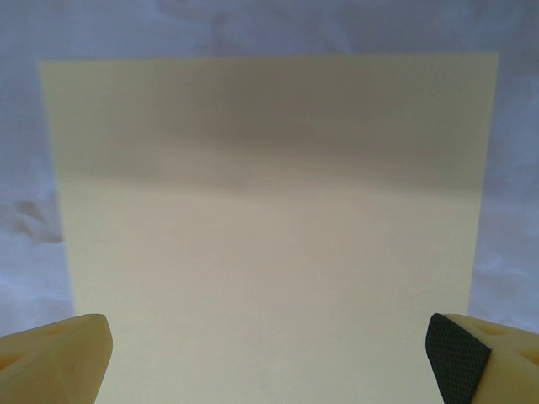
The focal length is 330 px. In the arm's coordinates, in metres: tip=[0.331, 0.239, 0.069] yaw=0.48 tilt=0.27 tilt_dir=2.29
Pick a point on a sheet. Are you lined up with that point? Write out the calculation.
Sheet: at (269, 211)
Spot straight below the gripper: (279, 258)
Offset right in the image ≈ -0.003 m
Offset up in the image ≈ 0.022 m
Image right, in the arm's axes = (cos(yaw), sin(yaw)) = (cos(0.48), sin(0.48)) = (0.887, 0.462)
Image up, in the arm's axes = (-sin(yaw), cos(yaw)) = (-0.462, 0.887)
Move = offset right × image right + offset up × image up = -0.003 × (0.887, 0.462) + 0.022 × (-0.462, 0.887) = (-0.013, 0.018) m
Target = tip + move = (0.331, 0.239) + (-0.013, 0.018) = (0.318, 0.257) m
Length of the move = √((-0.013)² + 0.018²) = 0.022 m
Lined up (within 0.02 m)? 0.022 ≥ 0.02, so no
